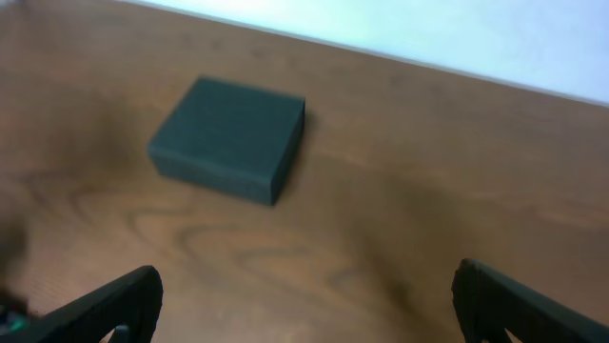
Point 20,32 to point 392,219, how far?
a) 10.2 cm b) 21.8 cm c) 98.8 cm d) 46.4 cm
c)

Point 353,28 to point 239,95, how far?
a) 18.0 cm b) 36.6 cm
b)

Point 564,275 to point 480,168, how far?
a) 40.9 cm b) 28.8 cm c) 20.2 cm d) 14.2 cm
c)

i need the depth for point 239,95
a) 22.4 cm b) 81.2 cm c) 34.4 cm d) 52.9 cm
d)

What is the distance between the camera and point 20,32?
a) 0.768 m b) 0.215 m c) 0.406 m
a)

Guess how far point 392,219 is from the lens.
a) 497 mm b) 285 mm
a)

